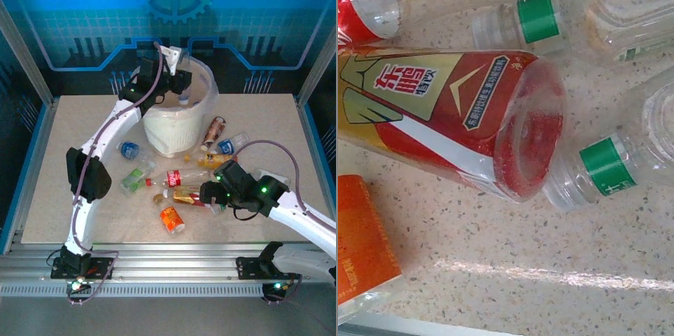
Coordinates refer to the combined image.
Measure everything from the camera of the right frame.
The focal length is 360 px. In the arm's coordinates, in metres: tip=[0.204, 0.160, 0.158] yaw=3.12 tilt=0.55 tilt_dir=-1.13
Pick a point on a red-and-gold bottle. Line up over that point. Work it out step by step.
Red-and-gold bottle: pixel (426, 107)
Where the gripper would land: (558, 199)
Error right in the picture ≈ -0.054 m
Error up in the picture ≈ 0.049 m
Picture right, in the arm's axes = (cos(yaw), sin(yaw)) = (cos(3.12), sin(3.12)) = (-1.000, 0.022)
Picture up, in the arm's axes = (-sin(yaw), cos(yaw)) = (-0.022, -1.000)
Move = error right × picture right + error up × picture up = -0.054 × (-1.000, 0.022) + 0.049 × (-0.022, -1.000) = (0.053, -0.050) m
Target = tip + move = (0.204, 0.160) + (0.053, -0.050) = (0.257, 0.110) m
Distance to move = √(0.053² + (-0.050)²) = 0.073 m
Lined up to begin with (within 0.02 m)? 0.073 ≥ 0.02, so no
